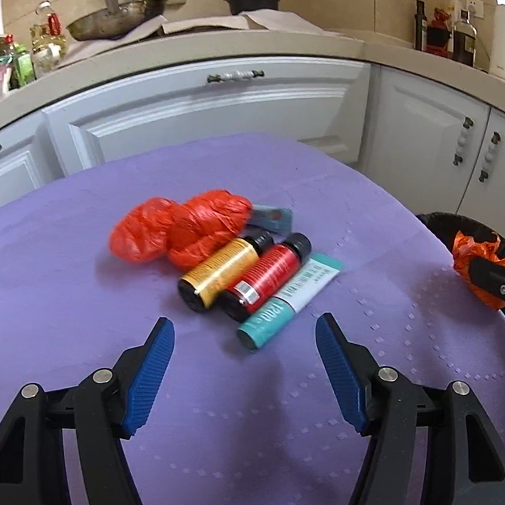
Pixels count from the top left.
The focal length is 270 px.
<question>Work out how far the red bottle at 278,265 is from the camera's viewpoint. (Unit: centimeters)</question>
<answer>roughly 16.1 cm</answer>
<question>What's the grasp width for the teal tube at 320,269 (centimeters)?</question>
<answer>roughly 1.6 cm</answer>
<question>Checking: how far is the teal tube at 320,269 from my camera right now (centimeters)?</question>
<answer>roughly 17.4 cm</answer>
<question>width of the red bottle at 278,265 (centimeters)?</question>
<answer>roughly 2.0 cm</answer>
